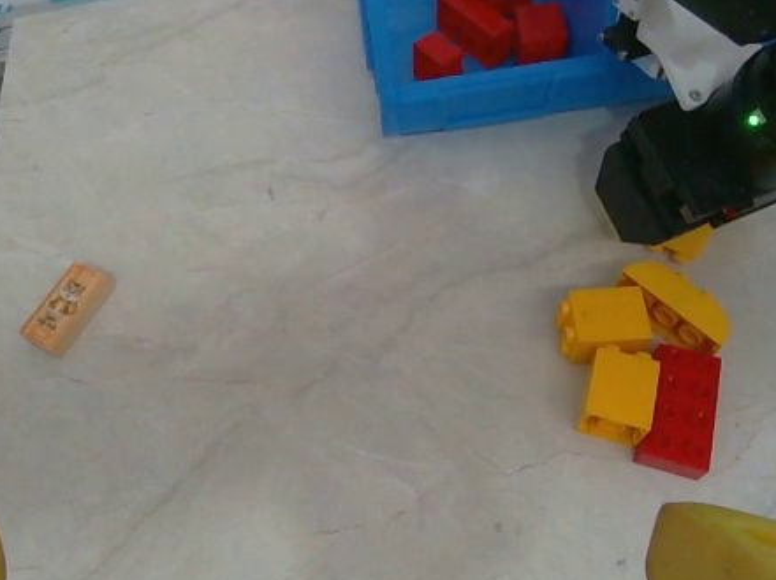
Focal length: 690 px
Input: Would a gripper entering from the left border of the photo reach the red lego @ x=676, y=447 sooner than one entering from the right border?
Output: No.
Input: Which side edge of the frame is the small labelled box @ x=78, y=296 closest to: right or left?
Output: Left.
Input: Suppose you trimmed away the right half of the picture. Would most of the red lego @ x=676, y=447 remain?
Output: No.
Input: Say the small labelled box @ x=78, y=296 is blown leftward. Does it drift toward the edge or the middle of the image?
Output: The edge.
